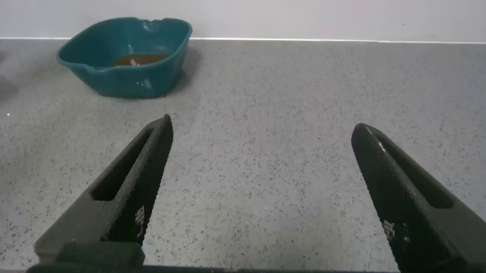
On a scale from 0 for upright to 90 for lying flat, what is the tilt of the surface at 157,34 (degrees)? 16
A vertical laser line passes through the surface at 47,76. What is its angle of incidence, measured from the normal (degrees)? 0
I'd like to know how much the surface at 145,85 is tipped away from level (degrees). 70
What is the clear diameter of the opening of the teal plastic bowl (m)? 0.213
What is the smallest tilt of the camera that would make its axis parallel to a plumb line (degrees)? 46
